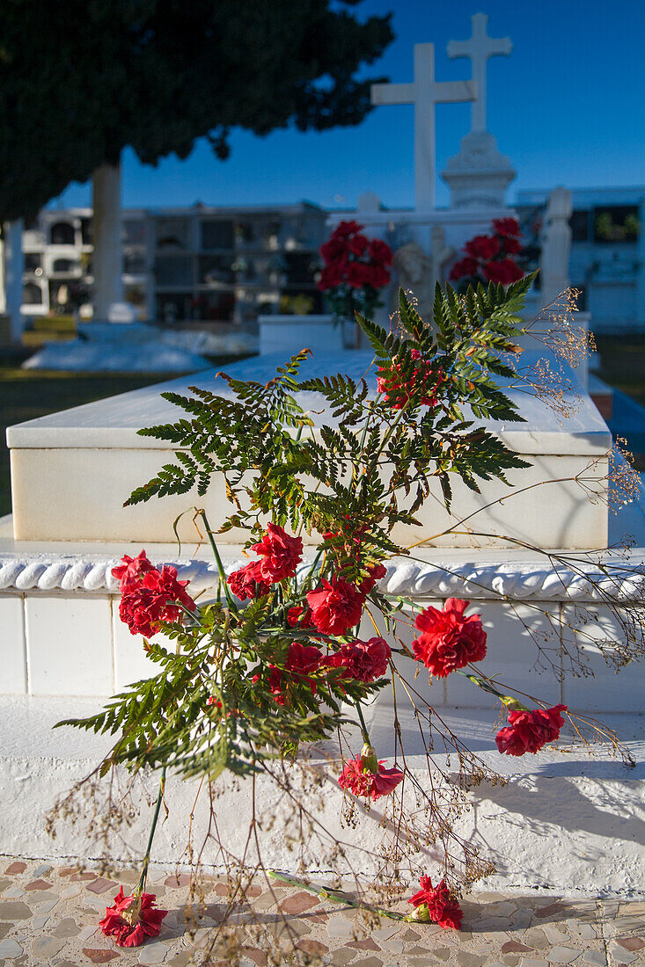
the red carnation near (449, 638) z distance from camera ... 1.6 metres
